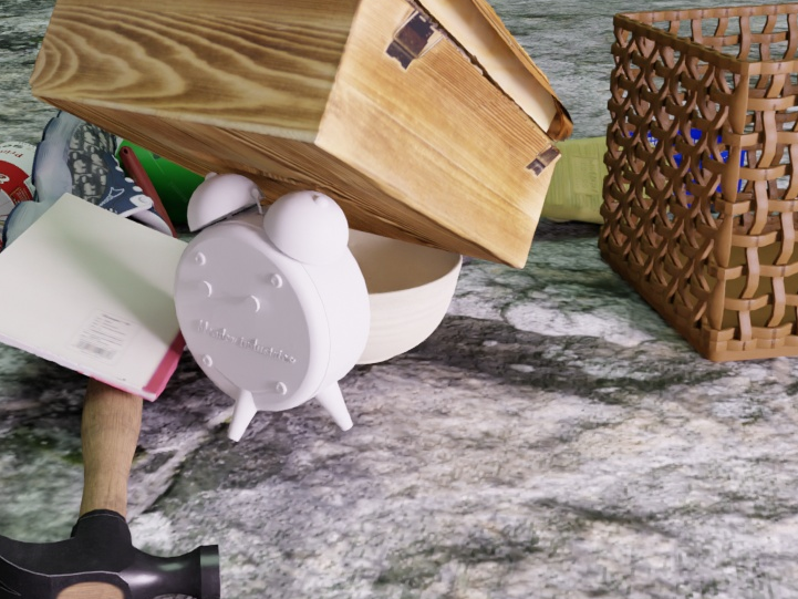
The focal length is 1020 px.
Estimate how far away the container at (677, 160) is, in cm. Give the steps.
Edges: (626, 131), (716, 215)
Actual size ≈ 12.7 cm
Size in the image = √((716 - 626)² + (215 - 131)²) = 123 px
Distance = focal length · actual size / size in the image = 1020 · 12.7 / 123 = 105.3 cm
